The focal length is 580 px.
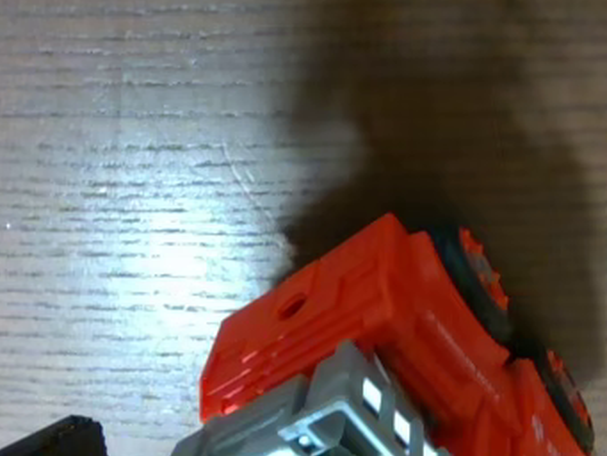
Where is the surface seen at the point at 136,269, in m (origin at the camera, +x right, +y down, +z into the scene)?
(-0.044, 0.012, 0.162)

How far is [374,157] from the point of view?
14.0 centimetres

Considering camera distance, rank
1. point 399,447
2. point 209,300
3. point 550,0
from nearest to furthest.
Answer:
1. point 399,447
2. point 550,0
3. point 209,300

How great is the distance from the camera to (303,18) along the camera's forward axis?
129mm

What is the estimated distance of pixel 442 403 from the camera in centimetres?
10.5

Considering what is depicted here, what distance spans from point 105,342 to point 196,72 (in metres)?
0.09

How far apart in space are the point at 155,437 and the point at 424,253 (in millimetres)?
117

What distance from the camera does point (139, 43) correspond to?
0.445 feet

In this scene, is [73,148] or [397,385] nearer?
[397,385]

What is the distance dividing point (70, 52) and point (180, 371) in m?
0.09

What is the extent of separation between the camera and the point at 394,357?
0.10 meters

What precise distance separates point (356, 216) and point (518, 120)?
4.6 centimetres

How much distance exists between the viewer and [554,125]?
5.14 inches

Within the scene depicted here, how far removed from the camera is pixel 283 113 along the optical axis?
138 mm

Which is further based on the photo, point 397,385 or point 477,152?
point 477,152

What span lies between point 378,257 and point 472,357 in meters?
0.03

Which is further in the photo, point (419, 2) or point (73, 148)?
point (73, 148)

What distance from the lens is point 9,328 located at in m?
0.18

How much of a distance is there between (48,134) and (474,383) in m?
0.12

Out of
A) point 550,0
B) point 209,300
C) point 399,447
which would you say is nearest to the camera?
point 399,447

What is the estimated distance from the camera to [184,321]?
0.17 metres

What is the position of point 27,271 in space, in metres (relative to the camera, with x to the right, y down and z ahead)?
(-0.074, 0.012, 0.166)

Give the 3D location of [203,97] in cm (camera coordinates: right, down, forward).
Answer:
(-2.2, -3.0, 13.9)
